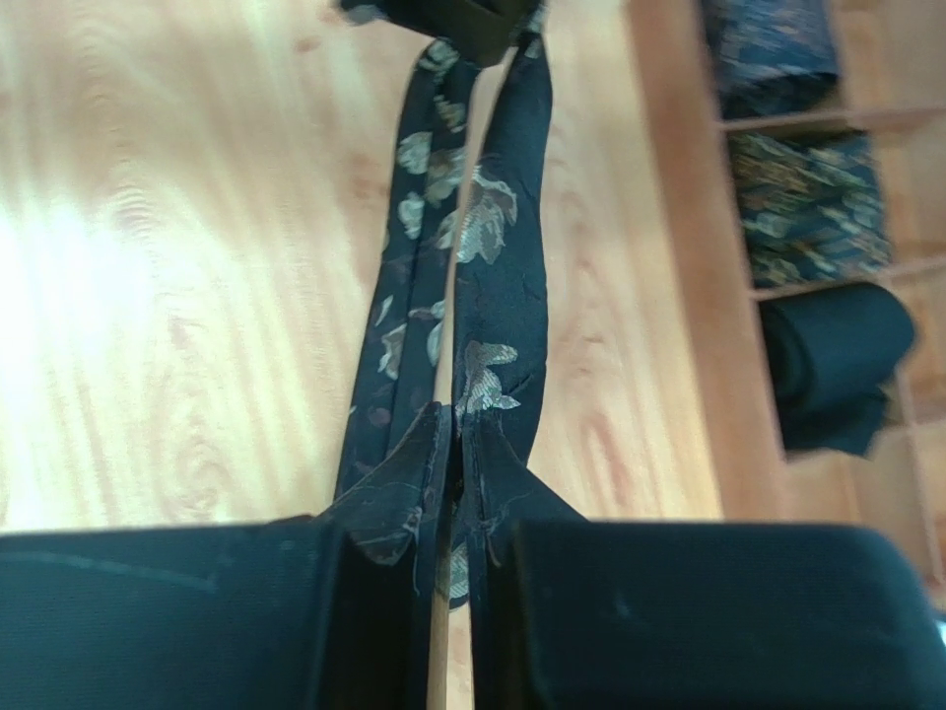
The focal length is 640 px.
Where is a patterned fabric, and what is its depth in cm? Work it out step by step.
Location: (808, 190)
Edge pixels: (799, 137), (822, 280)
Size in the image = sqrt((822 - 799)**2 + (280 - 137)**2) = 145 px
Real size ~ 6.8 cm
Depth = focal length * real size / size in the image = 640 * 6.8 / 145 = 30.0 cm
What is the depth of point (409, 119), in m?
0.314
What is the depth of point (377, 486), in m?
0.098
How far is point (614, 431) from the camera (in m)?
0.338
